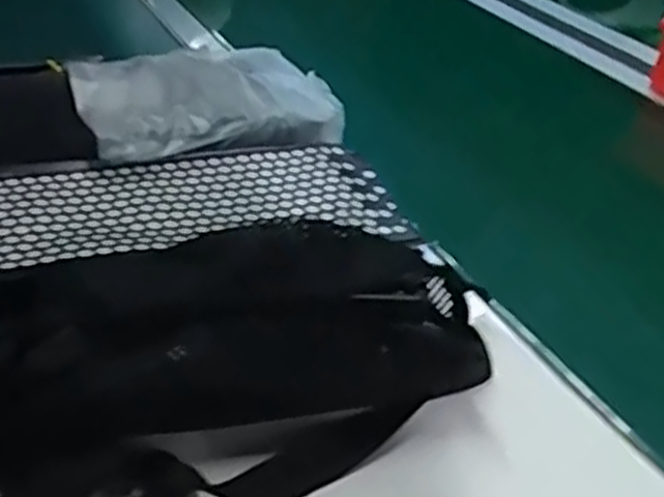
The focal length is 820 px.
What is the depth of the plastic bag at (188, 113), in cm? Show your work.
Endpoints: (78, 115), (332, 91)
True size ~ 21.3 cm
Size in pixels = sqrt((332 - 78)**2 + (115 - 91)**2) = 255 px
Distance from the camera = focal length * true size / size in pixels = 820 * 21.3 / 255 = 68.5 cm
